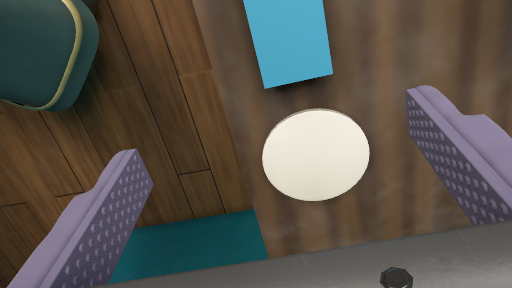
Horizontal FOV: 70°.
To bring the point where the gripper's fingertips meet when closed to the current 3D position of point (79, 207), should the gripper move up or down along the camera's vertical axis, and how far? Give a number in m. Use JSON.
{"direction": "down", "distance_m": 0.023}

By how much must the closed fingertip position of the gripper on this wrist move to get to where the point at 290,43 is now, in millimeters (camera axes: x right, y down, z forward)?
(23, -82, 150)

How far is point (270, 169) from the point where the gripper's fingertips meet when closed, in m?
0.237

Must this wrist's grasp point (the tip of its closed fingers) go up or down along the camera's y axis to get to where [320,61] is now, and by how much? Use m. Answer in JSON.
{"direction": "up", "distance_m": 0.068}

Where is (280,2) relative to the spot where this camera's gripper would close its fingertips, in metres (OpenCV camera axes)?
(0.014, -0.109, 0.135)

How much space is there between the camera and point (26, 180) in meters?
1.435

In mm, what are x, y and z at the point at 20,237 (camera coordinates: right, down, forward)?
(-1019, 405, 1588)

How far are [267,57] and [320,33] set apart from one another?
47 millimetres

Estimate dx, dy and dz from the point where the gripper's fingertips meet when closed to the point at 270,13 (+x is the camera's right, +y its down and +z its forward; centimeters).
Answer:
(0.6, -10.2, 13.9)

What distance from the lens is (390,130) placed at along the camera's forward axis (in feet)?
1.205

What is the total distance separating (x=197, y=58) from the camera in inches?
46.22

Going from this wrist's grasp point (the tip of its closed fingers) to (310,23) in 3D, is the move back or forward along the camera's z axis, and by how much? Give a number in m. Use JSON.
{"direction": "forward", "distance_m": 0.142}

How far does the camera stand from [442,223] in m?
0.425

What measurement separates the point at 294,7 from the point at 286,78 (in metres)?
0.058

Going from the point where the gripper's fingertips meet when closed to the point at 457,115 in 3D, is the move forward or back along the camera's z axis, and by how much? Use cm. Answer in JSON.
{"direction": "back", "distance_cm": 3.9}

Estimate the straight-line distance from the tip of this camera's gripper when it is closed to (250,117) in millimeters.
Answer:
214

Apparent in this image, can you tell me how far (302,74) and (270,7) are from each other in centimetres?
6.2

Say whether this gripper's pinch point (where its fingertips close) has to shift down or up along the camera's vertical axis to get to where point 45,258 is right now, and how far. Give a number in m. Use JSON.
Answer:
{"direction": "down", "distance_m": 0.034}

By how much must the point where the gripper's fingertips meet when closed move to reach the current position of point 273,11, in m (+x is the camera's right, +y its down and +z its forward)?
(0.008, -0.104, 0.138)

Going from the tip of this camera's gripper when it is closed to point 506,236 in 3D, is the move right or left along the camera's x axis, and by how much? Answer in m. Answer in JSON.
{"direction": "right", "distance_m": 0.034}
